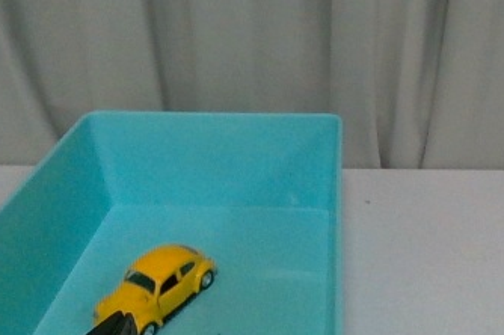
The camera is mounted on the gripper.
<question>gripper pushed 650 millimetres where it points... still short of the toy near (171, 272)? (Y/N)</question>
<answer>N</answer>
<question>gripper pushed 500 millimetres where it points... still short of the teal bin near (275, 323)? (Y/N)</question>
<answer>N</answer>
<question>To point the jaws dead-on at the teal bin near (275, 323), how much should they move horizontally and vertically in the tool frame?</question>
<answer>Roughly 39 millimetres left and 245 millimetres down.</answer>
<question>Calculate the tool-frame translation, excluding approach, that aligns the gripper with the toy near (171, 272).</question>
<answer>It's 115 millimetres left and 205 millimetres down.</answer>
